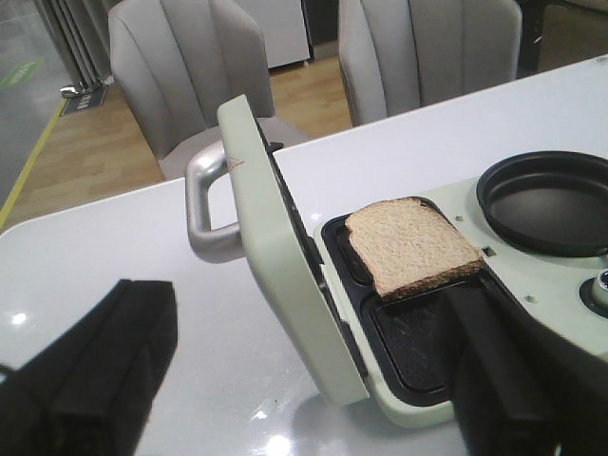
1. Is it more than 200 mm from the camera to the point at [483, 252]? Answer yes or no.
yes
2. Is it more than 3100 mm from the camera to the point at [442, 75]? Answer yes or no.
no
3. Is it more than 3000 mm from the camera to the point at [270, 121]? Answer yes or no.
no
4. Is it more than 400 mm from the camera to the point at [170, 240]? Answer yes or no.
yes
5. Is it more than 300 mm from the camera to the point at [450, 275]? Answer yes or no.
yes
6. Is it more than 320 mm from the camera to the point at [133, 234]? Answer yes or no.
yes
